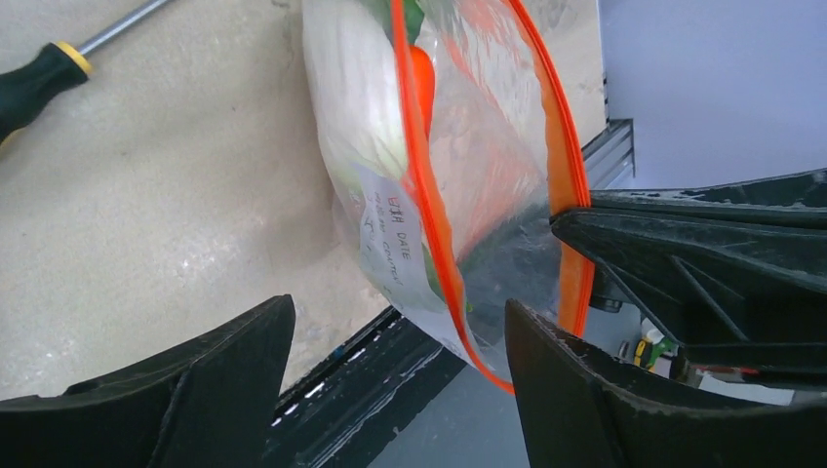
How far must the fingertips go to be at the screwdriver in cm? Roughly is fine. 20
